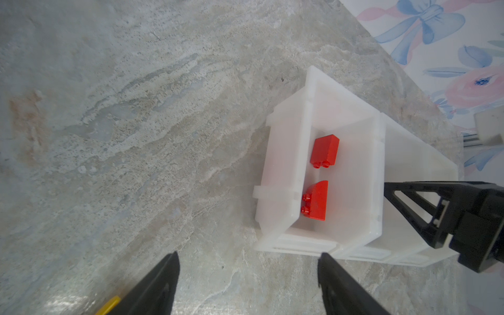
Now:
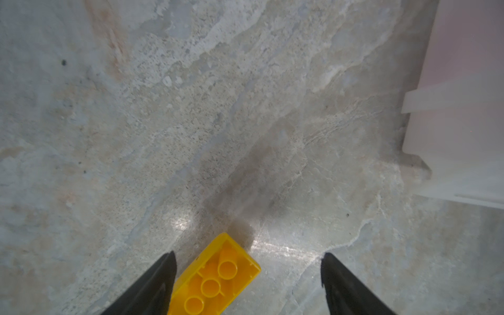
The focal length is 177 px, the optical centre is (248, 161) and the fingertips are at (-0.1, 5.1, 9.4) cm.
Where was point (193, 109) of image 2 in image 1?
[103, 191]
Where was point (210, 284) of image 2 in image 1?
out of view
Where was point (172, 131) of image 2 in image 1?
[78, 209]
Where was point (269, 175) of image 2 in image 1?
[163, 241]
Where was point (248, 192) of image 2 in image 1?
[144, 257]
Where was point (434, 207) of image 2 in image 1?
[276, 255]
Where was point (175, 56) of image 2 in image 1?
[93, 152]
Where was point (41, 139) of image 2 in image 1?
out of view
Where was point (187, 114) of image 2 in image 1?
[96, 195]
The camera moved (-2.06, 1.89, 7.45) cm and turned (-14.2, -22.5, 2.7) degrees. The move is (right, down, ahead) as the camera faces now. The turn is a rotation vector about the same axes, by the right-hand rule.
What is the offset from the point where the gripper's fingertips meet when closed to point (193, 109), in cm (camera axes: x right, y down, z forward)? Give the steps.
In image 1: (103, 191)
Lens distortion: small, but non-square pixels can throw off triangulation
Depth by eye ≈ 12.4 cm
Right of the camera ≈ -3.8 cm
Down from the camera ≈ -3.4 cm
Offset = (right, down, depth) − fingertips = (-3.8, -3.4, 12.4) − (-0.1, 5.1, 9.4) = (-3.7, -8.5, 3.0) cm
Would closing now pinch that exact spot? no
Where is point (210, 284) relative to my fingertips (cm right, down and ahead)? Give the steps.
In image 1: out of view, so can't triangulate
Depth by eye ≈ 11.8 cm
Right of the camera ≈ -2.5 cm
Down from the camera ≈ 7.7 cm
Offset = (right, down, depth) − fingertips = (-2.5, 7.7, 11.8) − (-0.1, 5.1, 9.4) = (-2.4, 2.6, 2.4) cm
Would closing now pinch that exact spot? no
